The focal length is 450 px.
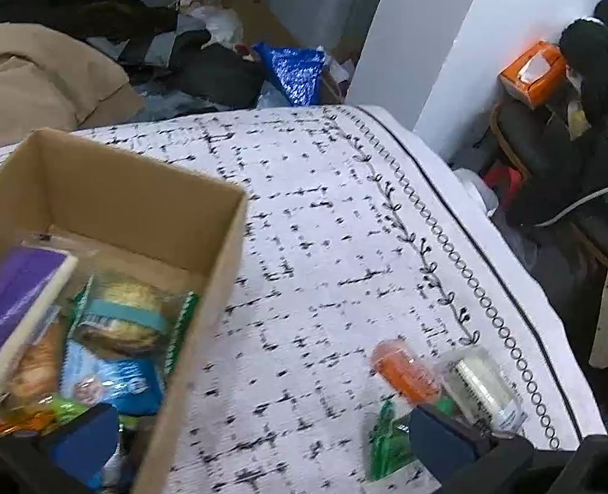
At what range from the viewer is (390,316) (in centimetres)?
33.5

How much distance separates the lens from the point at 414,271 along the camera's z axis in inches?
14.56

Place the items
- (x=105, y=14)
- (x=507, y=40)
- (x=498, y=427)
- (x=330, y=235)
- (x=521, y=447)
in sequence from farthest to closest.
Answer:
1. (x=105, y=14)
2. (x=507, y=40)
3. (x=330, y=235)
4. (x=498, y=427)
5. (x=521, y=447)

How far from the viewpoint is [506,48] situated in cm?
76.0

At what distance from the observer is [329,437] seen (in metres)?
0.258

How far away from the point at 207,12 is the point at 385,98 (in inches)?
40.84

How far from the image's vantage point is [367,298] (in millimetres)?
340

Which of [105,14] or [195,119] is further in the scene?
[105,14]

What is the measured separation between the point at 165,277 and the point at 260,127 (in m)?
0.201

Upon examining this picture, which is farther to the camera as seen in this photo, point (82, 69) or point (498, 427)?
point (82, 69)

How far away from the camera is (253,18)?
1.491 m

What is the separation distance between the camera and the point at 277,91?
1135 millimetres

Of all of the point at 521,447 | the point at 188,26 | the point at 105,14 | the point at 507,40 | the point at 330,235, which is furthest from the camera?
the point at 188,26

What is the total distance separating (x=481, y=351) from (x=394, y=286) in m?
0.089

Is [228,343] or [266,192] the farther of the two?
[266,192]

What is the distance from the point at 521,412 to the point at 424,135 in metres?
0.705

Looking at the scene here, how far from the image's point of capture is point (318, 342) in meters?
0.300

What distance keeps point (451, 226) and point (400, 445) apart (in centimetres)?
22.7

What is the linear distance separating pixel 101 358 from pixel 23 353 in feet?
0.153

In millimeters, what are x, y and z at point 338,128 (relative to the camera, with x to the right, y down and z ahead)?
(39, -129, 469)

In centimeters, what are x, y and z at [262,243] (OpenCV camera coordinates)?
(-3.3, -0.3, 34.8)

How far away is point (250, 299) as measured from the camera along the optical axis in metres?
0.311

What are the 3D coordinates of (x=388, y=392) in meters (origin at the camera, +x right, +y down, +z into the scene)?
(0.060, 0.098, 0.289)
